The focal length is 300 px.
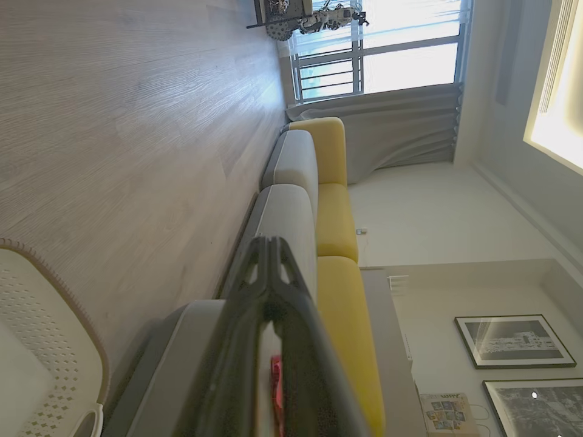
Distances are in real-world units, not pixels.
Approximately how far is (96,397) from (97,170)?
445mm

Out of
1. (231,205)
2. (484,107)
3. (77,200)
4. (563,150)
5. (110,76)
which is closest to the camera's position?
(77,200)

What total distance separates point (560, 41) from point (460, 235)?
1.858 m

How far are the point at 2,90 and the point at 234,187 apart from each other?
1.135 meters

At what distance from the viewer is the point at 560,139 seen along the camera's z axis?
268.7 cm

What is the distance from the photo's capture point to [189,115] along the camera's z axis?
1082 mm

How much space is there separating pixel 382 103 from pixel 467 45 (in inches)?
40.39

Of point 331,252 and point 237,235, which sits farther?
point 331,252

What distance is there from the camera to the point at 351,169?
3.885 m

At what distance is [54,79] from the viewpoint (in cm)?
52.6

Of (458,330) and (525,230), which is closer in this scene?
(458,330)

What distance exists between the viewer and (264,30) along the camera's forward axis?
265.6cm

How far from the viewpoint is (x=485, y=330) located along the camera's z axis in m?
2.287

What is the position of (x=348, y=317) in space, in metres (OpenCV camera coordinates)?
(0.317, 0.558, 1.720)

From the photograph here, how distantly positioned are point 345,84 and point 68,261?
377.2 cm

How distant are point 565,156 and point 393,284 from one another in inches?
69.69

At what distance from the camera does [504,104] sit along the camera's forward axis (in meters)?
3.205

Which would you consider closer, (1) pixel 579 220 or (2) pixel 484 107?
(1) pixel 579 220

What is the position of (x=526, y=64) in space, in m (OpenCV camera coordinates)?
(2.282, -1.504, 2.860)

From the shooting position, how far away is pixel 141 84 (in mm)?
802

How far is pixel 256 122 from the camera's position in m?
2.125

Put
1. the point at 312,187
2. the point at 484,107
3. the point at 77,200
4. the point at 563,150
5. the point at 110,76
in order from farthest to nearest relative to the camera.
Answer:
the point at 484,107 > the point at 563,150 > the point at 312,187 > the point at 110,76 > the point at 77,200

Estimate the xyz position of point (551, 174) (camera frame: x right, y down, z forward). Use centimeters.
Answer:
(231.5, -39.2, 267.4)
